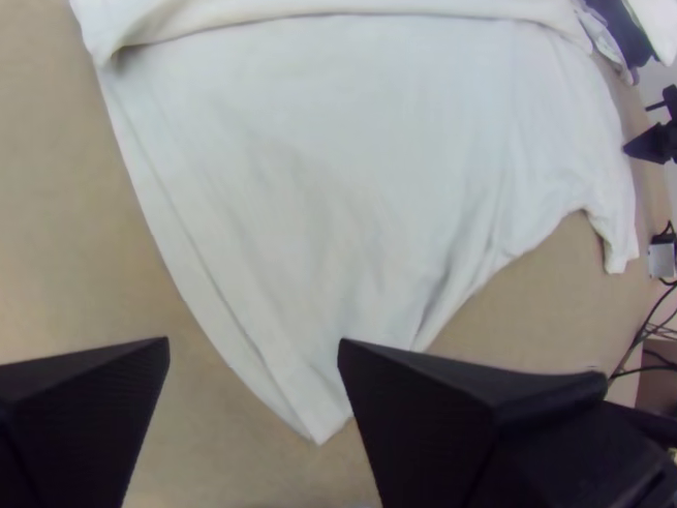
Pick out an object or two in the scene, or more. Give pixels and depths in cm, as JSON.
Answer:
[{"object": "shirt", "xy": [319, 176], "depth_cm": 21.7}]

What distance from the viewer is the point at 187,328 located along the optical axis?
7.31 inches

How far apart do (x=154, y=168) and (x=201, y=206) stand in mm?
36

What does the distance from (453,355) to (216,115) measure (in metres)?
0.232

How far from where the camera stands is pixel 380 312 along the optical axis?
231 millimetres

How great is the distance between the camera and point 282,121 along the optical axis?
0.688 feet

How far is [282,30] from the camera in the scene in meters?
0.217

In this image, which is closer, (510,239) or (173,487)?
(173,487)

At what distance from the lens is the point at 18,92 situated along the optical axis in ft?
0.480

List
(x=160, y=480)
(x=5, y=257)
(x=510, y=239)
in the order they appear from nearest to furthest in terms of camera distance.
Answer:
(x=5, y=257) < (x=160, y=480) < (x=510, y=239)

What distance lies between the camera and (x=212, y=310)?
0.629ft

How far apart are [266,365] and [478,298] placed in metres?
0.167

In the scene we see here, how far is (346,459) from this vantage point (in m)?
0.219

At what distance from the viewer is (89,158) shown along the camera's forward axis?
16.7 cm

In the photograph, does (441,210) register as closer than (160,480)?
No

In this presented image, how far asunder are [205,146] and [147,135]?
3.6 centimetres

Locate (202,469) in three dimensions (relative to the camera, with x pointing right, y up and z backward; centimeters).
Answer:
(-7.8, -13.7, -18.3)

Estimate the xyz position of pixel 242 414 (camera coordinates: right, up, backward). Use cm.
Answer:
(-5.4, -9.7, -19.5)
